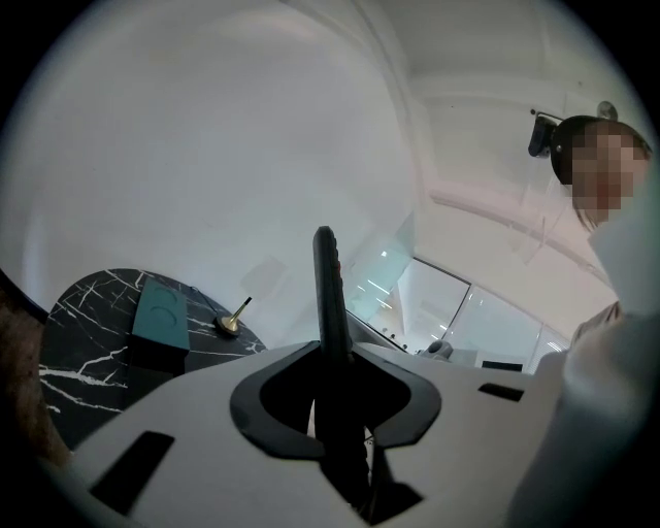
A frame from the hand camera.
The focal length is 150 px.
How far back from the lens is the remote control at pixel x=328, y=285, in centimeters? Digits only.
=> 9.9
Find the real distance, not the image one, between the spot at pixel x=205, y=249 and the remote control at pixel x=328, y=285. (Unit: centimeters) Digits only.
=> 71.9
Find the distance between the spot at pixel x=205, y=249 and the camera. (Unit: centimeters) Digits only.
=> 56.9
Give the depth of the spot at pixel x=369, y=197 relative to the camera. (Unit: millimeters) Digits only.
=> 1083
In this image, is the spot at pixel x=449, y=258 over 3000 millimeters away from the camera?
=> No
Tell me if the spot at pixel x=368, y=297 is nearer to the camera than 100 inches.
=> Yes
